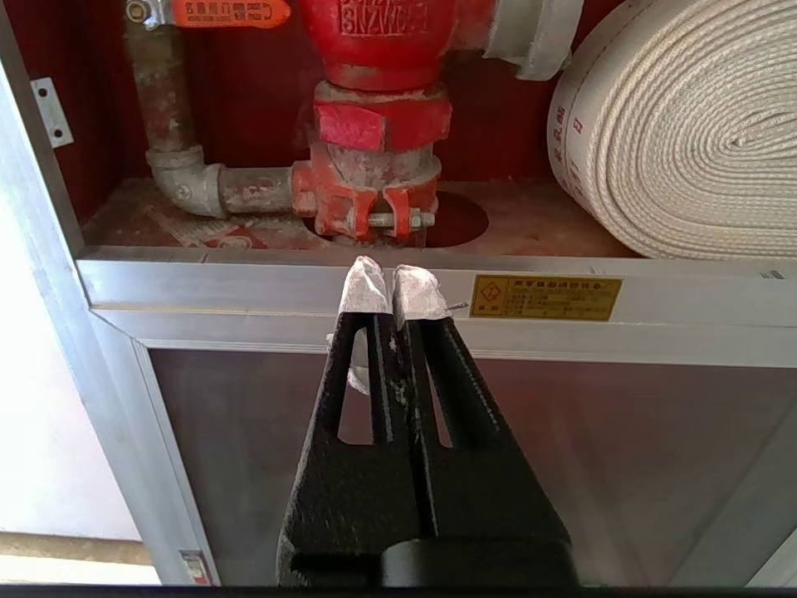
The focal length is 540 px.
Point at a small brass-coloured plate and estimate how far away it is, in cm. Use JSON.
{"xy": [513, 297], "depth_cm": 35.2}
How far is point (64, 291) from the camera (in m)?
0.377
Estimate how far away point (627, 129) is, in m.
0.324
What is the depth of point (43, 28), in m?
0.337
